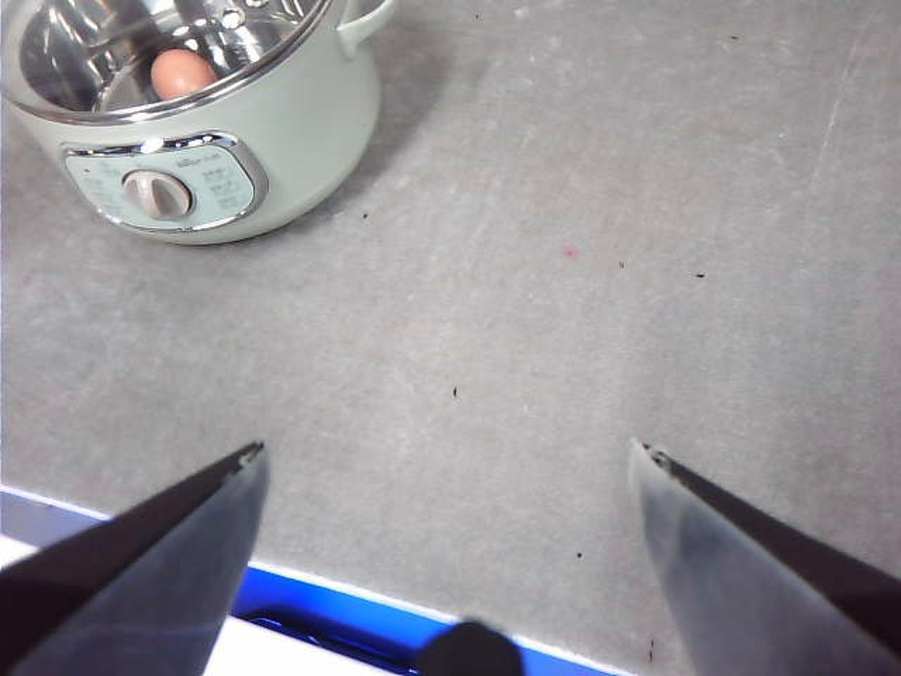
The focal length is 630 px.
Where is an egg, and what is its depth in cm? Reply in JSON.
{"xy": [183, 69], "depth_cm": 45.2}
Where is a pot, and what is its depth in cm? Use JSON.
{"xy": [190, 127], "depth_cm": 36.7}
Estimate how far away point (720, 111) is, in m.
0.496
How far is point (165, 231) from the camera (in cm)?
42.3
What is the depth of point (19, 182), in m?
0.530
